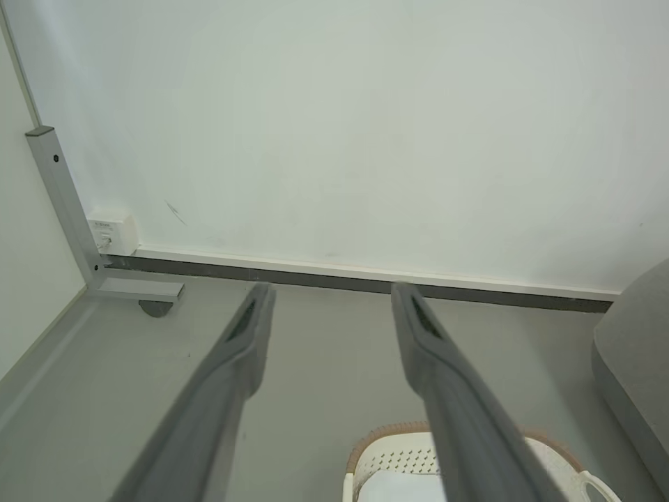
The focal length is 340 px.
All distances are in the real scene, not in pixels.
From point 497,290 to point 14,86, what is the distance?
39.58 inches

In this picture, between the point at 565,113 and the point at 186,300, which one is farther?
the point at 186,300

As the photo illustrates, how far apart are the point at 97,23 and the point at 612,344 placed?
3.461 ft

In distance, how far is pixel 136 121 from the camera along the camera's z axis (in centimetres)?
65.6

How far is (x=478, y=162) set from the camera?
2.237 feet

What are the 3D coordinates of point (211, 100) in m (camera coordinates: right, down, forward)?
(-0.228, -0.280, 0.632)

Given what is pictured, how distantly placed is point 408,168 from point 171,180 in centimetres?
49.9

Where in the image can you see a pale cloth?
(394, 489)

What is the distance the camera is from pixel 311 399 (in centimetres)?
59.6

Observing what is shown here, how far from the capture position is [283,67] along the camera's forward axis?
23.70 inches

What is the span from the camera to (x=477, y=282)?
0.83 meters

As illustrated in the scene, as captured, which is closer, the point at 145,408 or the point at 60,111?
the point at 145,408

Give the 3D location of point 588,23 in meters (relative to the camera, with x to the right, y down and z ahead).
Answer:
(0.411, -0.369, 0.552)

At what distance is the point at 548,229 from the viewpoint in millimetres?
757

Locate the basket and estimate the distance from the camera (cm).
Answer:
(394, 457), 43.2 cm

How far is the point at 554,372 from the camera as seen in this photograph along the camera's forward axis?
701 mm

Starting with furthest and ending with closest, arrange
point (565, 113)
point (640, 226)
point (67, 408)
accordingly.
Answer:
point (640, 226), point (565, 113), point (67, 408)

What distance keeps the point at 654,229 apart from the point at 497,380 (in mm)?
495

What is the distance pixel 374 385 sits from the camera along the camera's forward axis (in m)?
0.64
